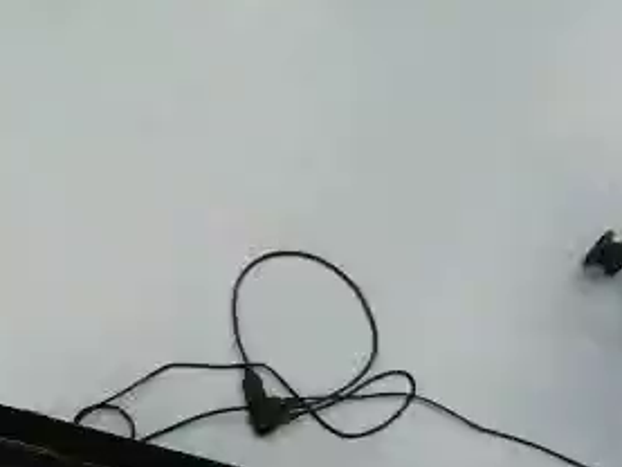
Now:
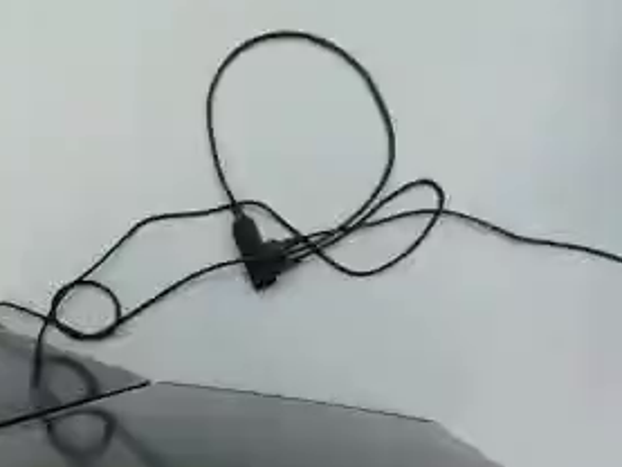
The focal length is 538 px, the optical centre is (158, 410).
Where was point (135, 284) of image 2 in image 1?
[152, 414]
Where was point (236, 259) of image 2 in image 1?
[243, 406]
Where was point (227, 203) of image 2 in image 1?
[241, 362]
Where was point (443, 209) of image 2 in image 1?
[415, 395]
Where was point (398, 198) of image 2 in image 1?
[379, 381]
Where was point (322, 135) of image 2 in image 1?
[321, 326]
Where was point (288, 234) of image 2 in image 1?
[288, 394]
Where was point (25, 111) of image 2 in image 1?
[88, 270]
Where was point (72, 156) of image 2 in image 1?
[119, 308]
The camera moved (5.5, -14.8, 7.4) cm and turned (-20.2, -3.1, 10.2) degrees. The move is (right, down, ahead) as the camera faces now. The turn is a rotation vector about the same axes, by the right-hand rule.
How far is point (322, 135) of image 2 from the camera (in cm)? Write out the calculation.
Match in image 1: (321, 326)
Lens distortion: small
With the camera's turn undone = (321, 326) rotated by (20.2, 3.1, -10.2) degrees = (340, 71)
Parallax in y = 71 - 135 = -64 px
Pixels from centre = 71 - 410 = -339 px
Depth = (focal length · move down - pixels from centre · move ahead) / parallax = (538 · (-14.8) - (-339) · 7.4) / (-64) = (-7962.4 - (-2508.6)) / (-64) = -5453.8 / (-64) = 85.2 cm
